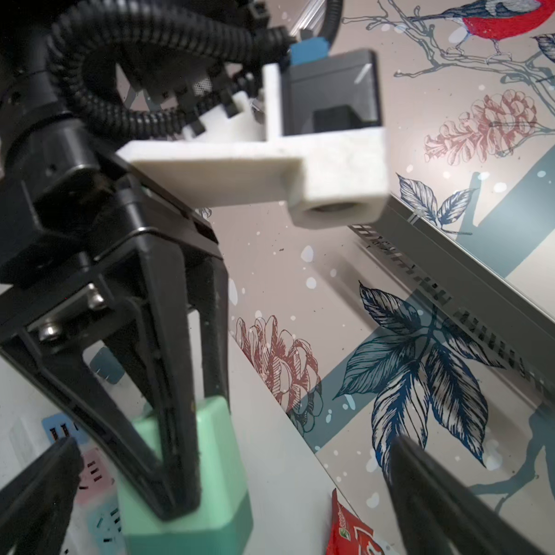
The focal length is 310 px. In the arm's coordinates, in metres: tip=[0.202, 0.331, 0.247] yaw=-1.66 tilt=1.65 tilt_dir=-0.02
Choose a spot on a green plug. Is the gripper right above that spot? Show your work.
Green plug: at (215, 528)
Spot straight below the gripper: (207, 473)
Error right in the picture ≈ 0.010 m
Error up in the picture ≈ -0.007 m
Picture right, in the arm's axes = (cos(yaw), sin(yaw)) = (cos(-1.66), sin(-1.66)) = (-0.089, -0.996)
Picture up, in the arm's axes = (-sin(yaw), cos(yaw)) = (0.996, -0.089)
Move = error right × picture right + error up × picture up = 0.010 × (-0.089, -0.996) + (-0.007) × (0.996, -0.089) = (-0.008, -0.009) m
Target = tip + move = (0.202, 0.331) + (-0.008, -0.009) = (0.194, 0.322) m
Length of the move = √((-0.008)² + (-0.009)²) = 0.012 m
Lined up (within 0.02 m)? 0.012 < 0.02, so yes
